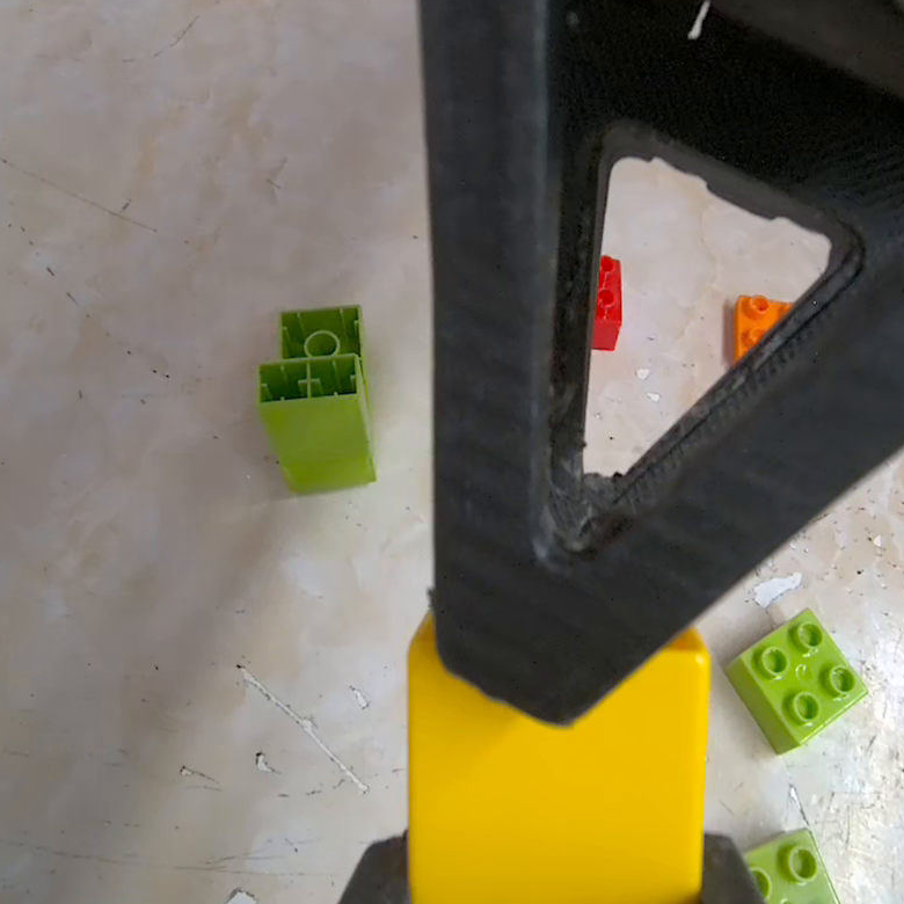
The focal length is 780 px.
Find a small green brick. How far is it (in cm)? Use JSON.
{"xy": [310, 392], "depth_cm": 24.5}
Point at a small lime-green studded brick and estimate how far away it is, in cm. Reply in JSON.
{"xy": [796, 889], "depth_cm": 22.8}
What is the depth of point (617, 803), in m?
0.080
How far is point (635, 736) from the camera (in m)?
0.080
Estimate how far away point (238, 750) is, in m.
0.249
